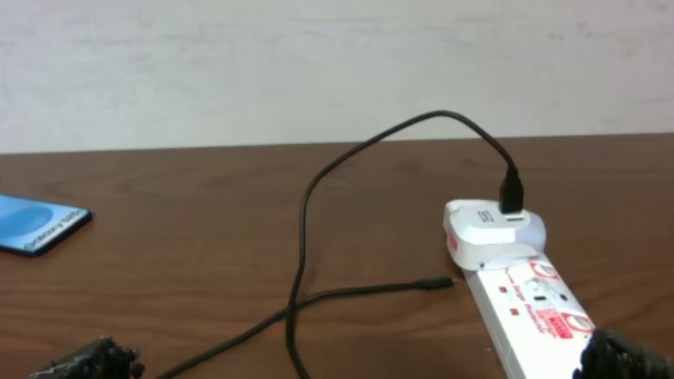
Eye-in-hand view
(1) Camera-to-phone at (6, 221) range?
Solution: 44.8 centimetres
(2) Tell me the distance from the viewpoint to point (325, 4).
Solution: 53.6 centimetres
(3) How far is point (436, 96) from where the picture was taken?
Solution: 58.8 centimetres
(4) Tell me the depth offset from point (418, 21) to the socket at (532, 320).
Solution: -25.5 centimetres
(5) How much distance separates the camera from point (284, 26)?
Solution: 54.5 centimetres
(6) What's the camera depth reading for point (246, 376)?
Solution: 28.6 centimetres
